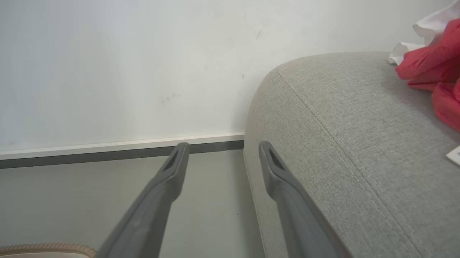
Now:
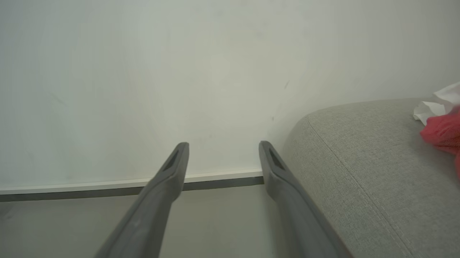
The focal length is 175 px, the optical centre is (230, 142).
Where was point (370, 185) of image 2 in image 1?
[336, 126]
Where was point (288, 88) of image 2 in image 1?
[259, 38]
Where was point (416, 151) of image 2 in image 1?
[389, 89]
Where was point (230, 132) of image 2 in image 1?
[195, 89]
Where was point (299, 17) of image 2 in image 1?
out of view
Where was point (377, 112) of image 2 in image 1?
[350, 58]
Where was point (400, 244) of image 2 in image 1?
[364, 186]
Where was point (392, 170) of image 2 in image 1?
[361, 109]
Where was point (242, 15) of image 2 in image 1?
out of view
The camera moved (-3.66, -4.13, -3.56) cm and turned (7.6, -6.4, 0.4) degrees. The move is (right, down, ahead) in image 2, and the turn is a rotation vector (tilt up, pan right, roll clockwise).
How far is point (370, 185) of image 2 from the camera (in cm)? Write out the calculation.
Match in image 1: (336, 126)
Lens distortion: small
With the camera's turn undone = (336, 126) rotated by (-7.6, 6.4, -0.4) degrees = (364, 148)
Disparity in y = 148 - 185 = -37 px
Pixels from centre = 148 - 142 = 6 px
Depth = (focal length × move down - pixels from centre × move ahead) / disparity = (175 × (-4.13) - 6 × (-3.56)) / (-37) = (-722.75 - (-21.36)) / (-37) = -701.39 / (-37) = 19.0 cm
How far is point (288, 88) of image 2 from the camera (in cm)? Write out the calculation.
Match in image 1: (259, 38)
Lens distortion: small
With the camera's turn undone = (259, 38) rotated by (-7.6, 6.4, -0.4) degrees = (276, 65)
Disparity in y = 65 - 88 = -23 px
Pixels from centre = 65 - 142 = -77 px
Depth = (focal length × move down - pixels from centre × move ahead) / disparity = (175 × (-4.13) - (-77) × (-3.56)) / (-23) = (-722.75 - 274.12) / (-23) = -996.87 / (-23) = 43.3 cm
